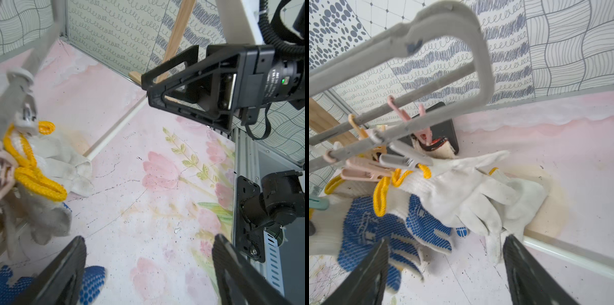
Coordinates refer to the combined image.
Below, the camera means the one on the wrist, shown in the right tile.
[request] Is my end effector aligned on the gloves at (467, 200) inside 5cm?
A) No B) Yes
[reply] A)
